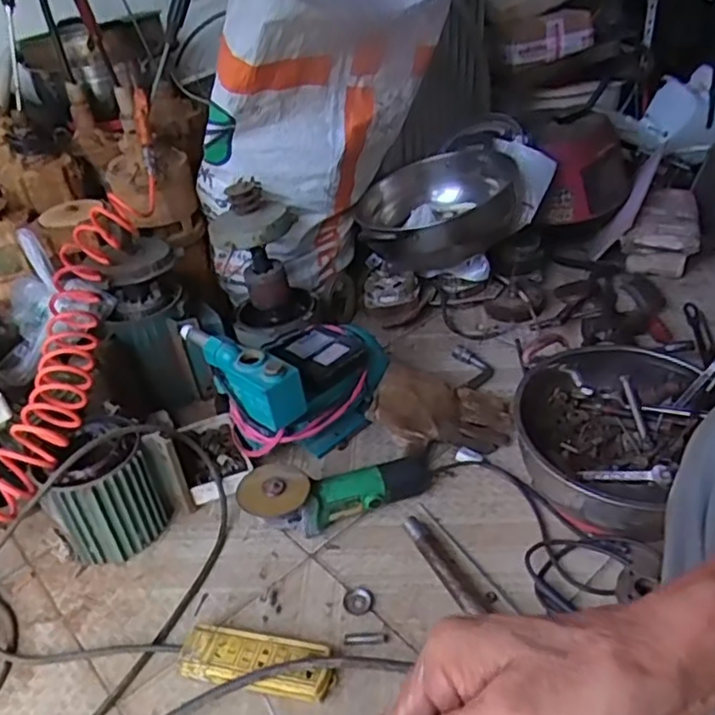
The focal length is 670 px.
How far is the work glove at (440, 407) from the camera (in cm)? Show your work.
Edge pixels: (375, 396), (510, 442)
True size: about 23.9 cm
Apparent size = sqrt((510 - 375)^2 + (442 - 396)^2) = 143 px
Depth = focal length * true size / apparent size = 670 * 23.9 / 143 = 112.0 cm
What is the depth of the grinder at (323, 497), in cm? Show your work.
Edge pixels: (236, 499), (431, 484)
True size: about 28.4 cm
Apparent size = sqrt((431 - 236)^2 + (499 - 484)^2) = 196 px
Depth = focal length * true size / apparent size = 670 * 28.4 / 196 = 97.1 cm
